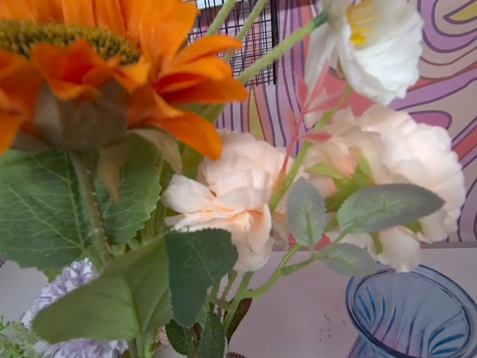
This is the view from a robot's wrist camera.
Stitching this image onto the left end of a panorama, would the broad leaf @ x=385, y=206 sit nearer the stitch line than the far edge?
Yes.
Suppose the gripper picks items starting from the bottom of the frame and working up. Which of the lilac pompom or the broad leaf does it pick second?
The broad leaf.
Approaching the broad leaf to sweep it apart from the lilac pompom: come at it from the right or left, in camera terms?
Left.
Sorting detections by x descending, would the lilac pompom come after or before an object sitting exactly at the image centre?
After.
